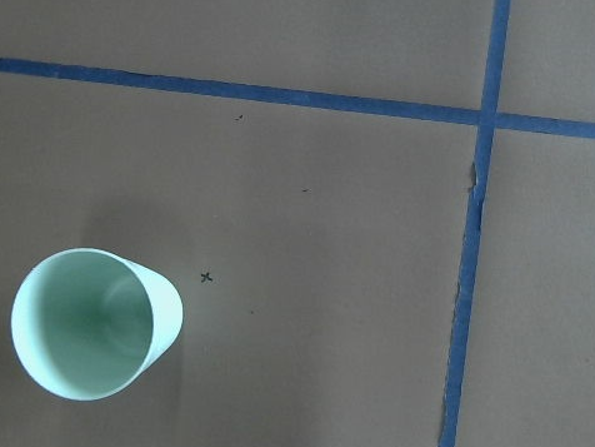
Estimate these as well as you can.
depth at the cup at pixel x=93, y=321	369 mm
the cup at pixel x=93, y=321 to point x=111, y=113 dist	137 mm
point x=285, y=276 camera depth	370 mm
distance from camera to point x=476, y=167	365 mm
